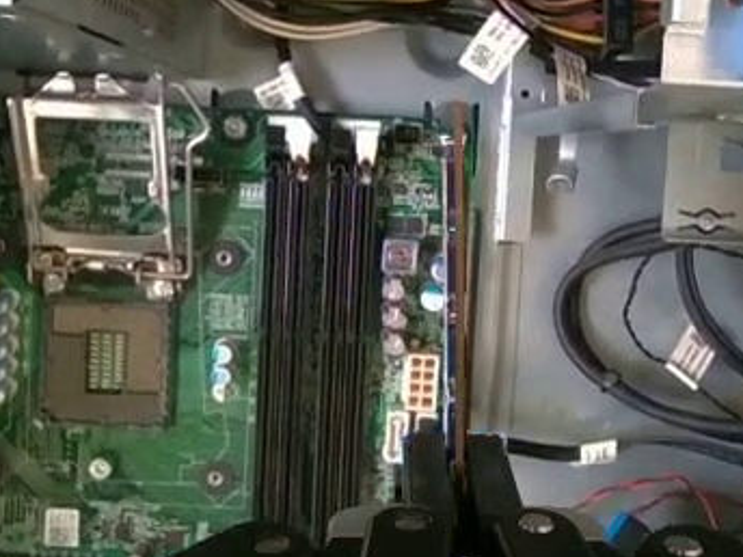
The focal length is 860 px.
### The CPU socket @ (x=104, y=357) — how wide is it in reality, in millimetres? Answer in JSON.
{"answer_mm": 41}

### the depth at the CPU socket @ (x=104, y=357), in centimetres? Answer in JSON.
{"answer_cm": 28.2}

